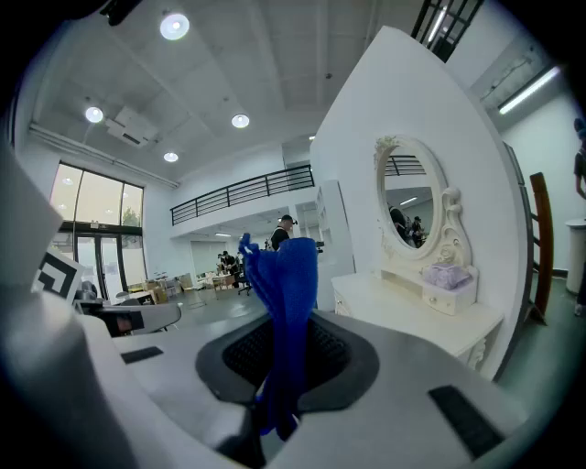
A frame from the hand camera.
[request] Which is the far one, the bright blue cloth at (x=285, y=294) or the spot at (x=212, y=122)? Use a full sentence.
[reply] Between the bright blue cloth at (x=285, y=294) and the spot at (x=212, y=122), the one lying at greater depth is the spot at (x=212, y=122).
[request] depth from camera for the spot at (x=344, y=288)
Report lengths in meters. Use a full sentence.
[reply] The picture puts the spot at (x=344, y=288) at a depth of 0.8 meters.
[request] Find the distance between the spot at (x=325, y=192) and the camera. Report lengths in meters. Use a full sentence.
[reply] The picture puts the spot at (x=325, y=192) at a depth of 1.8 meters.
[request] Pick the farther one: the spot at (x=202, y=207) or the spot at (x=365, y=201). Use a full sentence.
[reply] Between the spot at (x=202, y=207) and the spot at (x=365, y=201), the more distant from the lens is the spot at (x=202, y=207).
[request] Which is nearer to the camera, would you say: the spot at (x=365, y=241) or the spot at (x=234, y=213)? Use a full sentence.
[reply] Out of the spot at (x=365, y=241) and the spot at (x=234, y=213), closest to the camera is the spot at (x=365, y=241).
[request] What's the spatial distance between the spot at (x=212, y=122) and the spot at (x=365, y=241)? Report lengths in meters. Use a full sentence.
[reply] distance from the spot at (x=212, y=122) to the spot at (x=365, y=241) is roughly 5.2 meters
